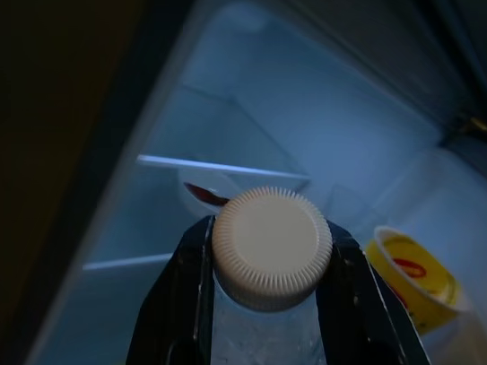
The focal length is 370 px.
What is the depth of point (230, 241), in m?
0.087
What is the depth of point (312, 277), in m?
0.082
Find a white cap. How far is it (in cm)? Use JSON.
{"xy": [271, 234], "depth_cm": 8.8}
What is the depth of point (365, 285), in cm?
7.7
